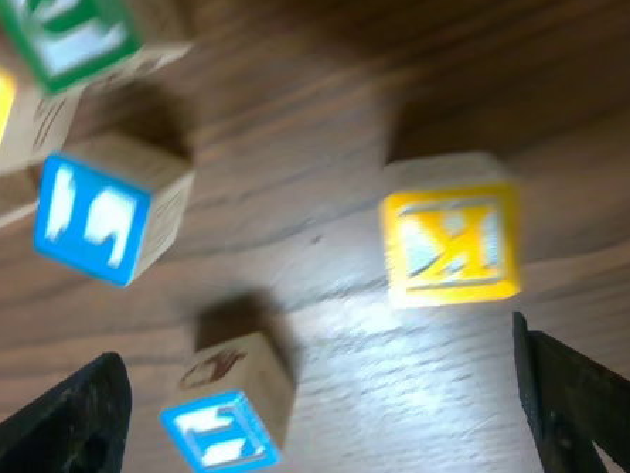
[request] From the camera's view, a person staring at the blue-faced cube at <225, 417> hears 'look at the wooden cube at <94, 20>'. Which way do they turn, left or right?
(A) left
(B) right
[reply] A
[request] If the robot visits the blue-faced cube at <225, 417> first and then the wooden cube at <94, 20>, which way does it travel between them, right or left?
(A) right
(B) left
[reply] B
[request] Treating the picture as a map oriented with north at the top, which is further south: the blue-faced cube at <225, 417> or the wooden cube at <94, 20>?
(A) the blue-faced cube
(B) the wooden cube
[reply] A
